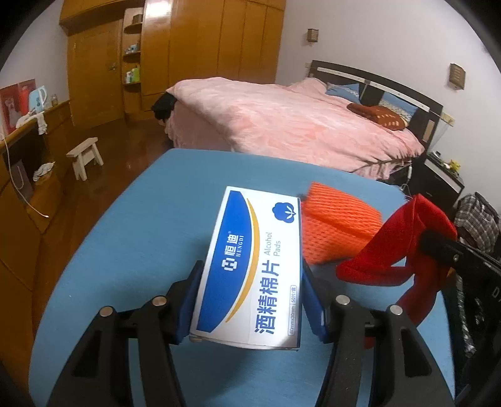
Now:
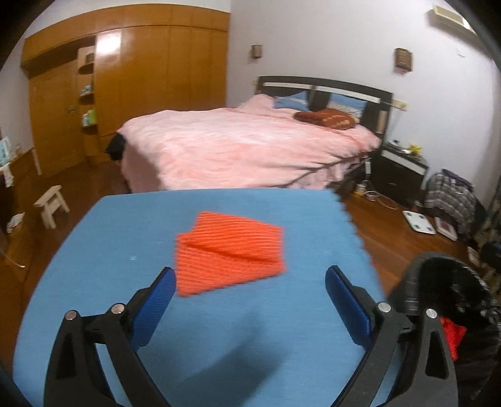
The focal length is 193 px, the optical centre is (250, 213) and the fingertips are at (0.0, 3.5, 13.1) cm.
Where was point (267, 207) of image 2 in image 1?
[356, 191]
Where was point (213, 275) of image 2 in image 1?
[331, 247]
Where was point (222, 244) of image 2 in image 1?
[342, 218]
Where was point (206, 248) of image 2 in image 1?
[326, 220]
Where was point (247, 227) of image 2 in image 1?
[359, 206]
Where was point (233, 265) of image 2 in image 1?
[349, 240]
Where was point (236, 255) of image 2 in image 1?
[353, 231]
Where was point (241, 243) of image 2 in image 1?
[358, 220]
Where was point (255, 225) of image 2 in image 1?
[364, 205]
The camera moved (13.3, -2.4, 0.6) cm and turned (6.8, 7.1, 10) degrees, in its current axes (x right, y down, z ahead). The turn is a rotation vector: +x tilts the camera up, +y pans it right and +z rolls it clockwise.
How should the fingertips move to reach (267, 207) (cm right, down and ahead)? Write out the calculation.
In image 1: (356, 191)
Lens distortion: too large to triangulate
Estimated depth ~ 38.1 cm
Right of the camera ~ 3.5 cm
Down from the camera ~ -1.1 cm
From the fingertips = (right, down, depth) - fingertips = (3.5, -1.1, 38.1) - (0.0, 3.5, 13.1) = (3.5, -4.6, 25.0) cm
Between the fingers? no
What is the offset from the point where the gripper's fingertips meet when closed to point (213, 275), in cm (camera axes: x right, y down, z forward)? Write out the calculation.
In image 1: (331, 247)
Lens distortion: too large to triangulate
Estimated depth ~ 22.8 cm
Right of the camera ~ -4.6 cm
Down from the camera ~ 7.7 cm
From the fingertips = (right, down, depth) - fingertips = (-4.6, 7.7, 22.8) - (0.0, 3.5, 13.1) = (-4.6, 4.2, 9.7) cm
Between the fingers? no
